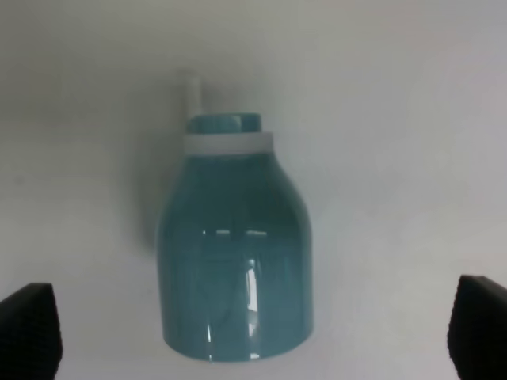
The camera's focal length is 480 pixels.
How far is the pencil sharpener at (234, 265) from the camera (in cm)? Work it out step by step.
Real size ≈ 8.7 cm
Edges: (231, 113), (236, 361)
Size in the image = √((236 - 231)² + (361 - 113)²) = 248 px
Distance = focal length × real size / size in the image = 480 × 8.7 / 248 = 16.8 cm
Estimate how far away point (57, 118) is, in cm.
24.3
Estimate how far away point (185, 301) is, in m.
0.169
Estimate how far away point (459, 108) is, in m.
0.244
